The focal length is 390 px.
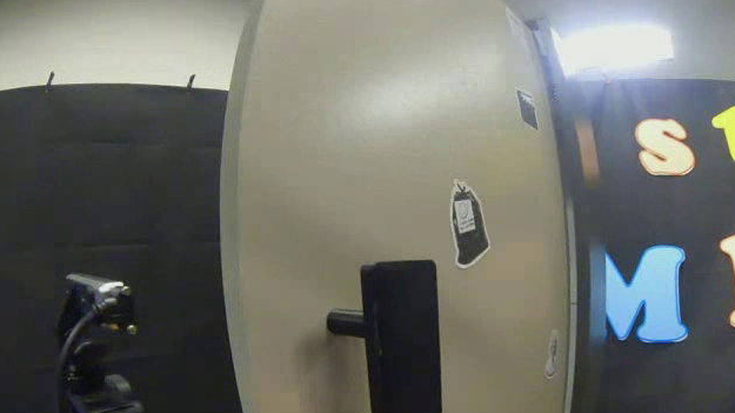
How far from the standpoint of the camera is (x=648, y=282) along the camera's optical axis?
77.3cm

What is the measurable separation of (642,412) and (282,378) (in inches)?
39.05

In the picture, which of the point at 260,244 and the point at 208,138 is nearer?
the point at 260,244

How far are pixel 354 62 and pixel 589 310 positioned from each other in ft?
1.161

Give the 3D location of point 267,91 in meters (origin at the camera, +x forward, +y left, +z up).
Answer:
(0.116, 0.033, 0.044)

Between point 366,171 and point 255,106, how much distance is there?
0.052 m

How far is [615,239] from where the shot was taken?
88.5cm

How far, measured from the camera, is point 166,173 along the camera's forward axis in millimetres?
733

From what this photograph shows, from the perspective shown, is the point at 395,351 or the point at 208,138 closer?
the point at 395,351

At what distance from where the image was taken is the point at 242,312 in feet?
0.313

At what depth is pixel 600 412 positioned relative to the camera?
26.91 inches

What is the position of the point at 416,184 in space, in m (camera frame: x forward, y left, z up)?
(0.169, -0.022, 0.012)

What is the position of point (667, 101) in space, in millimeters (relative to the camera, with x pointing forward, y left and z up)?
(910, -928, 476)

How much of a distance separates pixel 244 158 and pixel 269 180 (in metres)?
0.011

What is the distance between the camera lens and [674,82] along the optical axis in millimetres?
910

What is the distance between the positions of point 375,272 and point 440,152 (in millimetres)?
107

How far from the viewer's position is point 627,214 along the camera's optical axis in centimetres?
88.8

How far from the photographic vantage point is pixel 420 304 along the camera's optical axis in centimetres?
10.9

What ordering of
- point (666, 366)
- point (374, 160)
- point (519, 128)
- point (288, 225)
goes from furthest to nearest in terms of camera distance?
point (666, 366)
point (519, 128)
point (374, 160)
point (288, 225)

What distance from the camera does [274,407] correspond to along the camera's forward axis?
9.2cm

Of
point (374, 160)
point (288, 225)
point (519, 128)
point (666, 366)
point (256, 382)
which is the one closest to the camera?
point (256, 382)

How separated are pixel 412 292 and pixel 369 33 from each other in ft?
0.453

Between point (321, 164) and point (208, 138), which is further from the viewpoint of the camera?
point (208, 138)
